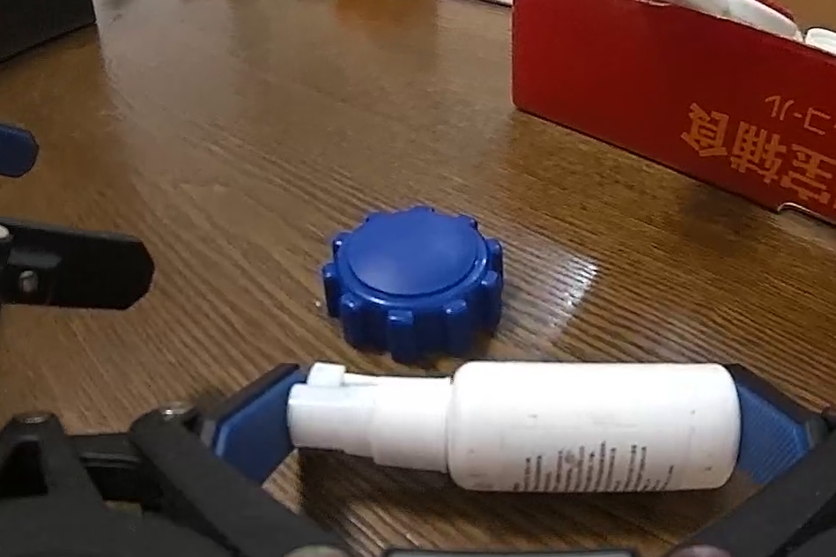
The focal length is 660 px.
What's the actual width across the blue ribbed cap?

The blue ribbed cap is roughly 5.1 centimetres across.

What's the straight distance from the red cardboard box at (819, 145) over to the white spray bottle at (555, 427)?

The distance of the red cardboard box from the white spray bottle is about 15.6 centimetres.

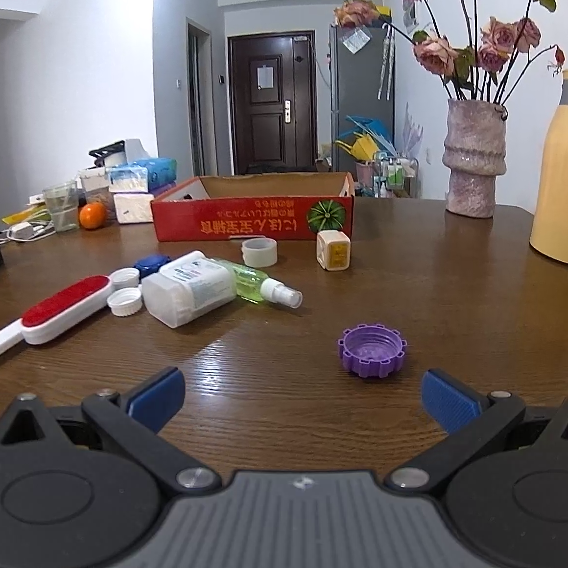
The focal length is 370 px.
What's the actual width across the purple cap?

The purple cap is roughly 5.4 centimetres across.

